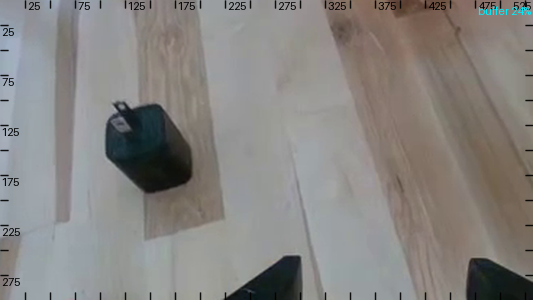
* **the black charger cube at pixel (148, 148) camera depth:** 25.5 centimeters
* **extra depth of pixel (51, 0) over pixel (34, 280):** 13.7 centimeters
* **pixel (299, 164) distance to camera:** 27.2 centimeters
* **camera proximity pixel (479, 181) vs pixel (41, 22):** Pixel (479, 181)
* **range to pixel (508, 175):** 23.6 centimeters
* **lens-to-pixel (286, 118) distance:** 29.2 centimeters
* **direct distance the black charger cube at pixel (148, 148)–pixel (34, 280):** 9.9 centimeters
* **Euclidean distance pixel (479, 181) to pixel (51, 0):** 35.1 centimeters
